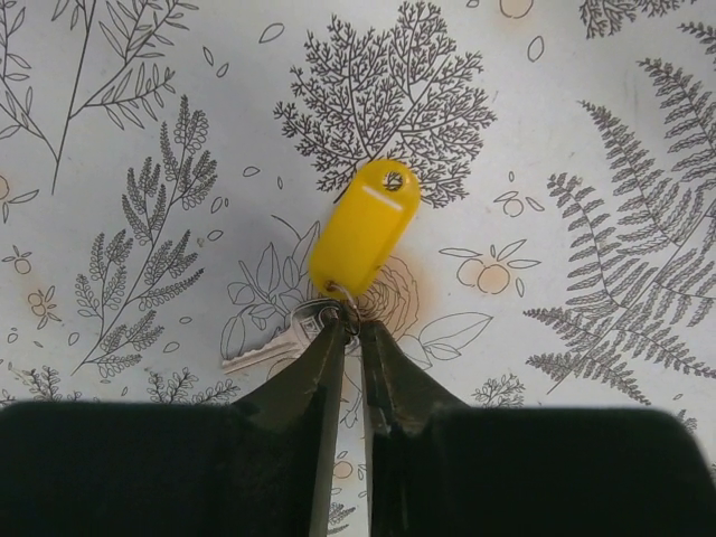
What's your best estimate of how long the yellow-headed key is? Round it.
Around 5 centimetres
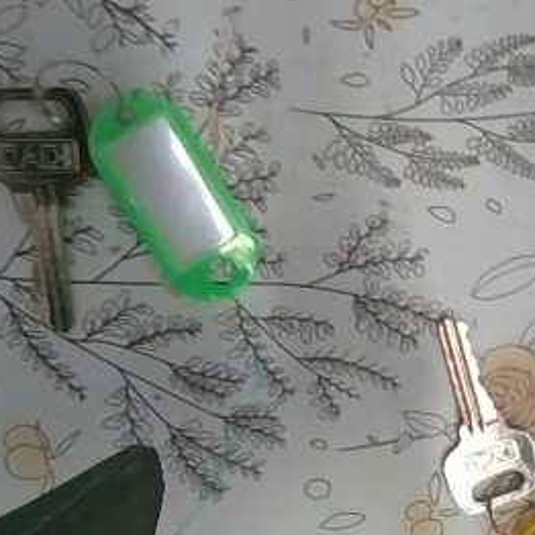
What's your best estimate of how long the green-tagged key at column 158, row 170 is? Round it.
Around 5 centimetres
